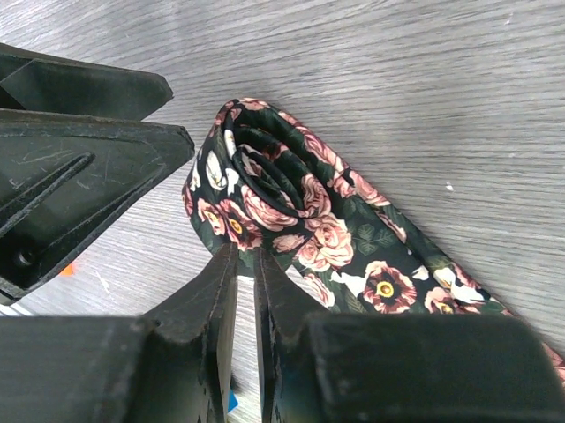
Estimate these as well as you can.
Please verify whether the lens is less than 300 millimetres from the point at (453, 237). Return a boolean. true
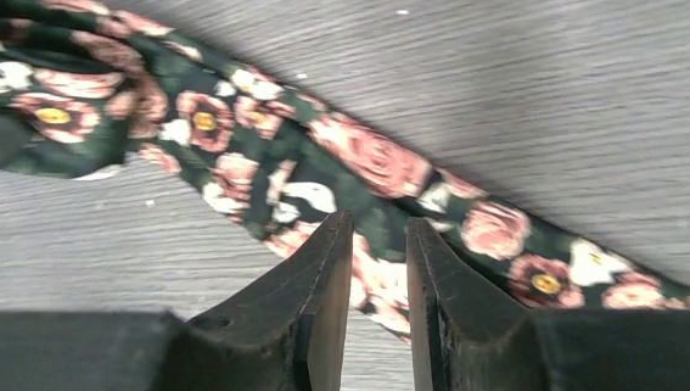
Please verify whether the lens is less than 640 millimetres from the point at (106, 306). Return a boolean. true
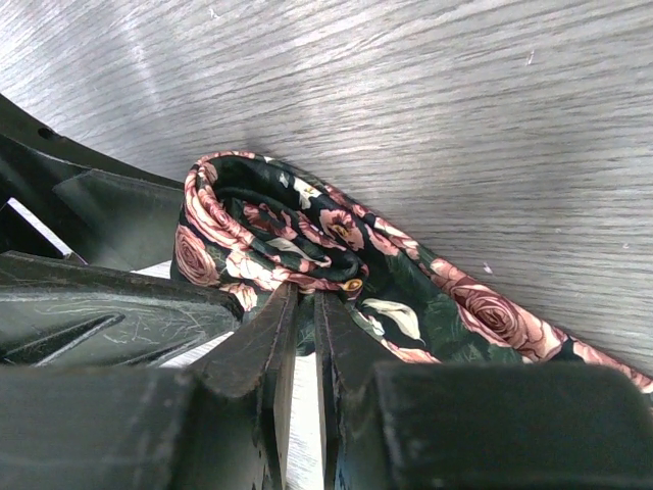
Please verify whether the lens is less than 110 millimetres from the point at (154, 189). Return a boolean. false
